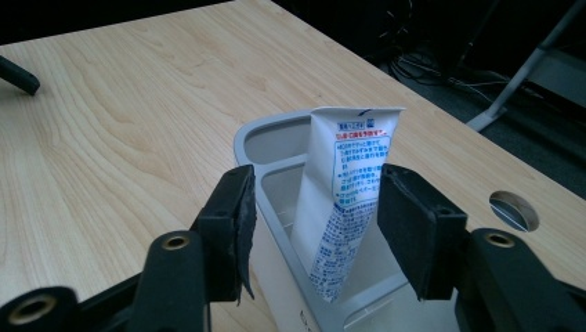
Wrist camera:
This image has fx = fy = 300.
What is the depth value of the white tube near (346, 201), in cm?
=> The white tube near (346, 201) lies at roughly 15.0 centimeters from the camera.
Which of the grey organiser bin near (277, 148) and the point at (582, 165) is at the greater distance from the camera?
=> Out of the grey organiser bin near (277, 148) and the point at (582, 165), the one further from the camera is the point at (582, 165).
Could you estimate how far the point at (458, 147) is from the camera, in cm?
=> The point at (458, 147) has a depth from the camera of 36.8 centimeters.
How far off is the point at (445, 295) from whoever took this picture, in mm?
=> The point at (445, 295) lies at roughly 75 millimeters from the camera.
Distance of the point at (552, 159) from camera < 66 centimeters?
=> no
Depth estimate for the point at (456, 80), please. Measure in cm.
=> The point at (456, 80) sits 181.7 centimeters from the camera.
